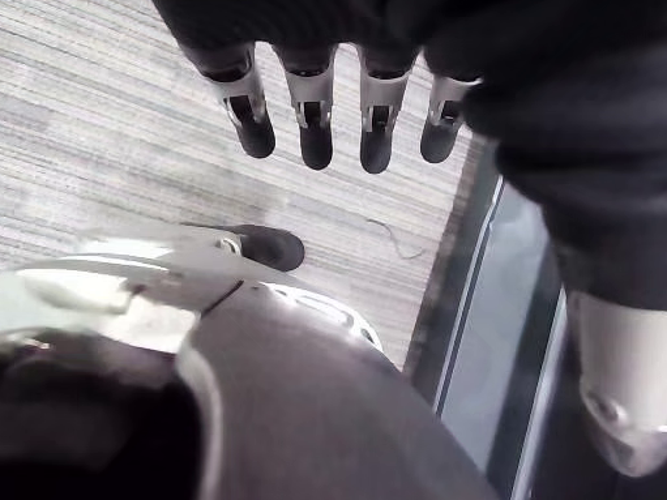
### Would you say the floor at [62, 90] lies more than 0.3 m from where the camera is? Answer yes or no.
Yes.

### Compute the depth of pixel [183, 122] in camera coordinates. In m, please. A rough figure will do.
I'd estimate 0.56 m.

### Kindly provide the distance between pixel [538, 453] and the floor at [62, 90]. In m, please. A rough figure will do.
Looks like 0.79 m.

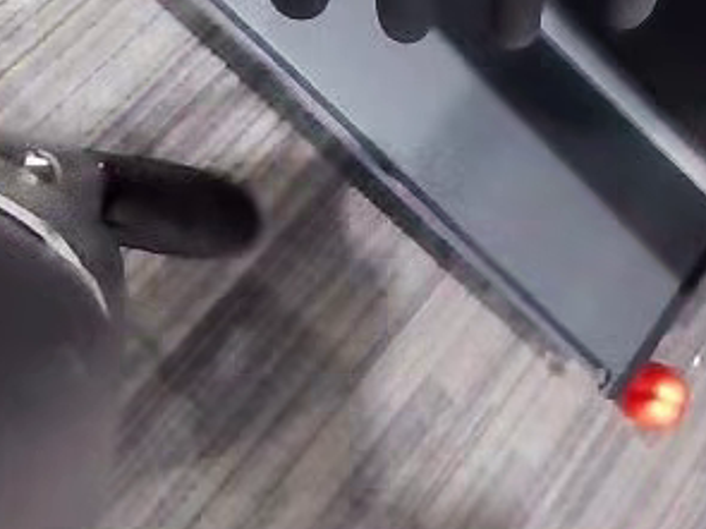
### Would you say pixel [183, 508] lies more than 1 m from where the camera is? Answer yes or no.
No.

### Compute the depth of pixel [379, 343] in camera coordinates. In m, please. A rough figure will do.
I'd estimate 0.62 m.

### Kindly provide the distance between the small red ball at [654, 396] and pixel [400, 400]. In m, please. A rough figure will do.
Looks like 0.22 m.

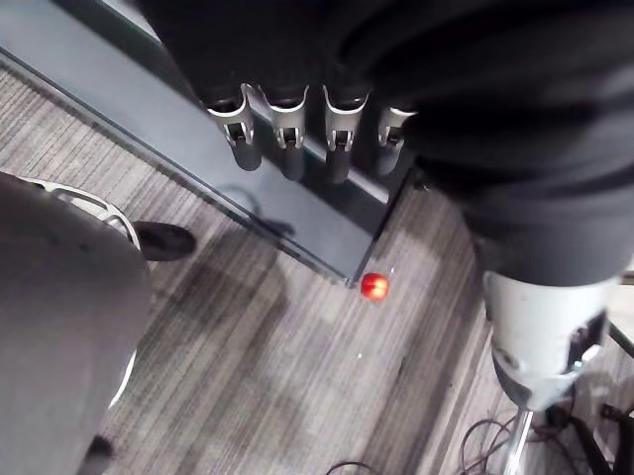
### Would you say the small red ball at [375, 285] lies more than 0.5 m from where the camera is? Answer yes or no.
Yes.

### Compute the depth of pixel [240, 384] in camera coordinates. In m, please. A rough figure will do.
I'd estimate 0.58 m.

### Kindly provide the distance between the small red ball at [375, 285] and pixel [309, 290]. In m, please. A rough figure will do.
Looks like 0.14 m.

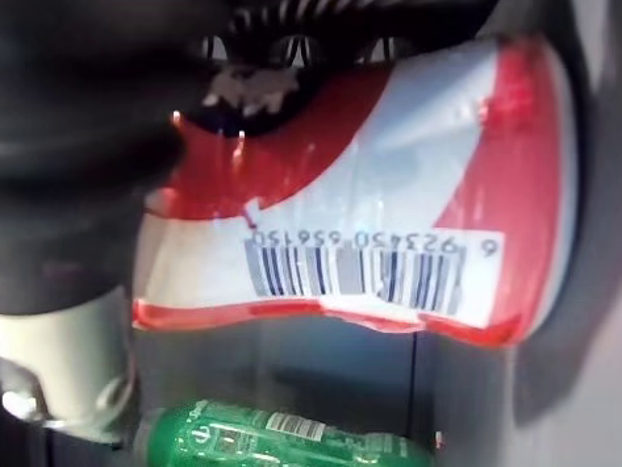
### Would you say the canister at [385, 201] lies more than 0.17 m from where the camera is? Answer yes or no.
No.

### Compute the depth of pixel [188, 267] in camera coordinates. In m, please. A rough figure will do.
I'd estimate 0.09 m.

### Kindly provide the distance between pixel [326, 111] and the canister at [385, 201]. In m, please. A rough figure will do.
Looks like 0.02 m.

